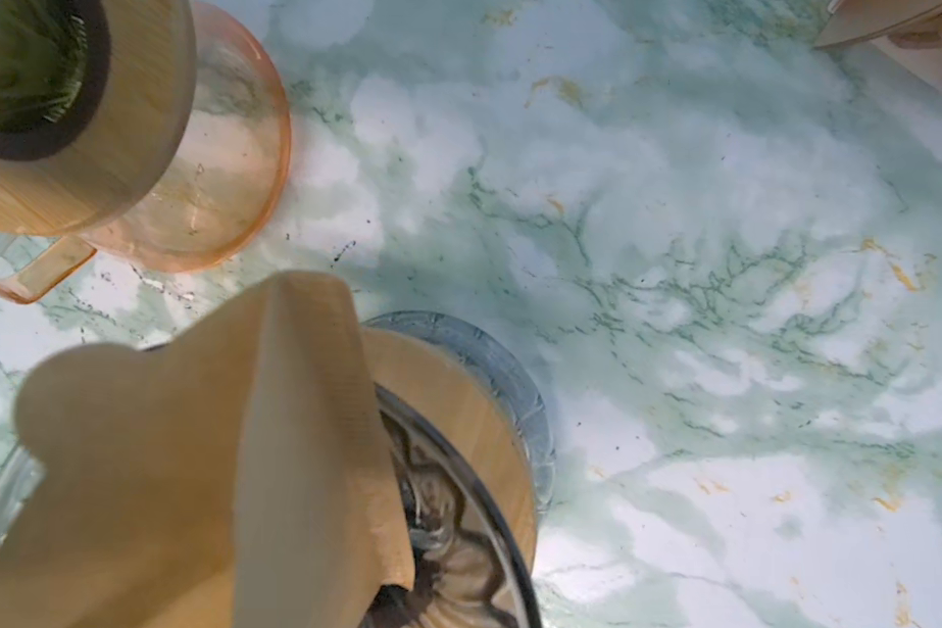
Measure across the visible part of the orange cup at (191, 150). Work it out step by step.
Real span ≈ 12.0 cm
Edge pixels: (61, 281), (275, 68)
Span in the image = √((275 − 61)² + (281 − 68)²) = 302 px
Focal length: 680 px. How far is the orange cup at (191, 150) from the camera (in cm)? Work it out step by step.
Depth = focal length × real span ÷ span in the image = 680 × 12.0 ÷ 302 = 27.0 cm
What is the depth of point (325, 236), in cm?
29.2
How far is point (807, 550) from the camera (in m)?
0.269
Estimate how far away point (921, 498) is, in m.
0.261
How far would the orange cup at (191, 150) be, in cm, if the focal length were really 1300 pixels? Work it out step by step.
Depth = focal length × real span ÷ span in the image = 1300 × 12.0 ÷ 302 = 51.7 cm
